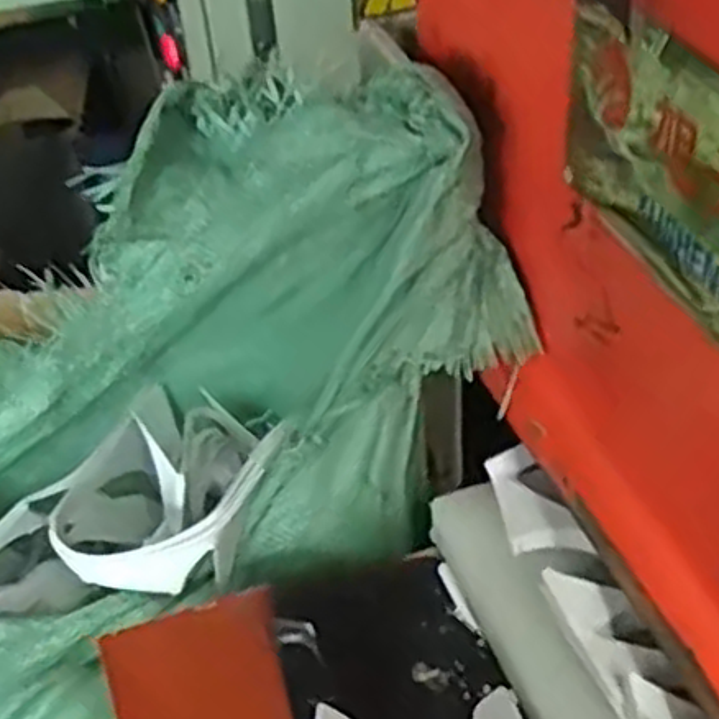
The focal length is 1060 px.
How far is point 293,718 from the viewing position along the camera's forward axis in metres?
0.581

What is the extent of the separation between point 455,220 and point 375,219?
0.067 m

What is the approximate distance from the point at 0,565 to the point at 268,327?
0.272 metres

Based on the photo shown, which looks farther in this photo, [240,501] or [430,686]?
[240,501]

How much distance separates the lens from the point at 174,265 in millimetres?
667

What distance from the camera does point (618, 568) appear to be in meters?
0.557

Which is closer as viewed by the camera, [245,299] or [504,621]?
[504,621]

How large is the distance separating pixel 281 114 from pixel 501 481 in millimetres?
257

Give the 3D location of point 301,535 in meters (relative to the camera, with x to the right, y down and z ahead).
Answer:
(-0.039, 0.119, 0.709)

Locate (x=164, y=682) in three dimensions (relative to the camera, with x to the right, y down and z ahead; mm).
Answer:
(-113, 188, 606)

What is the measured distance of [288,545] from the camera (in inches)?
28.01

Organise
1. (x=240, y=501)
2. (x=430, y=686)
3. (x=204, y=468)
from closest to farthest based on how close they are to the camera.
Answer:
1. (x=430, y=686)
2. (x=240, y=501)
3. (x=204, y=468)

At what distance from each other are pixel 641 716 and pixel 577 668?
0.059 meters

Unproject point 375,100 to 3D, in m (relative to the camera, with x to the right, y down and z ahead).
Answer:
(0.010, -0.142, 0.626)

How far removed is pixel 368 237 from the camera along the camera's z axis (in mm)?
670

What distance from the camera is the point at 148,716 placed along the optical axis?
59.7 centimetres

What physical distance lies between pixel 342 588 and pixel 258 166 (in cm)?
26.1

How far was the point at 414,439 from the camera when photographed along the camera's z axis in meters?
0.691

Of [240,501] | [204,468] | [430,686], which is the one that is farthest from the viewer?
[204,468]

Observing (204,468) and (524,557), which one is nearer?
(524,557)

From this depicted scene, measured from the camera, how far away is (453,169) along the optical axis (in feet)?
1.940

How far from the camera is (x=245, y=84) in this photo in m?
0.671

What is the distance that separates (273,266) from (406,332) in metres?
0.099
